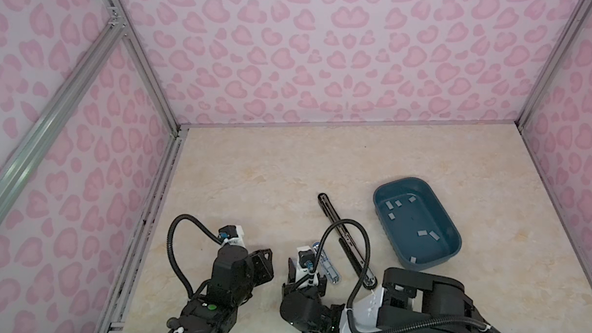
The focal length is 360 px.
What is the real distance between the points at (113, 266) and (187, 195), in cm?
25.6
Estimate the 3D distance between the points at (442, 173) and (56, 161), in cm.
97.6
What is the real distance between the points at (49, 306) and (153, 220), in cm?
32.3
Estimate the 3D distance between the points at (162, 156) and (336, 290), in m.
0.739
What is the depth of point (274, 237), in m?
0.981
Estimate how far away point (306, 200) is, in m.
1.047
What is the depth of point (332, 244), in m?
0.959
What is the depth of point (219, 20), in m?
0.987
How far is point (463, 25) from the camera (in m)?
1.004
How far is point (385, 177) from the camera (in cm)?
109.3
